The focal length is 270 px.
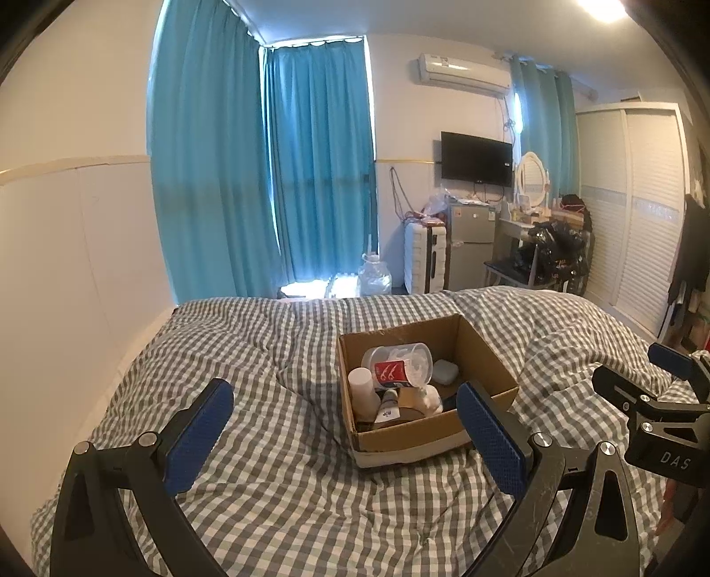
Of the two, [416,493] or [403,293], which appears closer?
[416,493]

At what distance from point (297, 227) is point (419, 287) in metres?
1.201

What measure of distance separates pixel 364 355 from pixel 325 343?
167 millimetres

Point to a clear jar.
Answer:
(402, 364)

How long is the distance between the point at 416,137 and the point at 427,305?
6.641ft

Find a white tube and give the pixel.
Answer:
(362, 389)

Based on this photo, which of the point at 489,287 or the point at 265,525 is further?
the point at 489,287

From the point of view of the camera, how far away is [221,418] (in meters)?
0.092

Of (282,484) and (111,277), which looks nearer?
(282,484)

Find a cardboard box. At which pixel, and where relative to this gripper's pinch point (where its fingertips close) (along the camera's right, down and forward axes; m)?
(417, 433), offset (0.083, 0.110, 0.144)

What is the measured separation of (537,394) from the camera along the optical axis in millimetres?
316

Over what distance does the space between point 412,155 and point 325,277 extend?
1.384 metres

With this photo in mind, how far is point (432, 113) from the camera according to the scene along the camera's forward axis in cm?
188.8

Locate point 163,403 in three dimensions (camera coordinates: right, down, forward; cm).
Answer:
(-26.9, 14.9, 32.5)

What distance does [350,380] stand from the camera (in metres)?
0.357

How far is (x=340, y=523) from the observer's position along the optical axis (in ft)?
0.738

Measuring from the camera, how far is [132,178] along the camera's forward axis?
0.593 meters

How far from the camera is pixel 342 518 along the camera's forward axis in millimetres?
235

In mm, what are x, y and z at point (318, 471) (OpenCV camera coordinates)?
(-31, 204, 289)

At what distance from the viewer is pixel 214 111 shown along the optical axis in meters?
1.134
